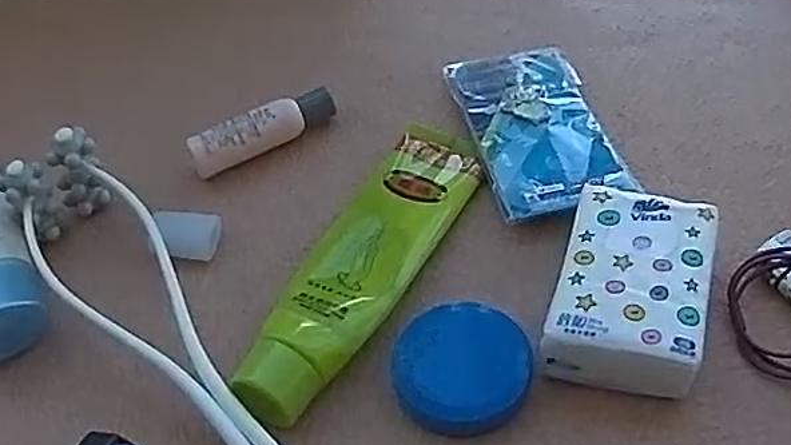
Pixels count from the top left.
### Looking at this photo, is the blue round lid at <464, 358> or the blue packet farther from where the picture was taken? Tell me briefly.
The blue packet is further away.

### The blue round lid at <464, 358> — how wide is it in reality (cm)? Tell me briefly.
5 centimeters

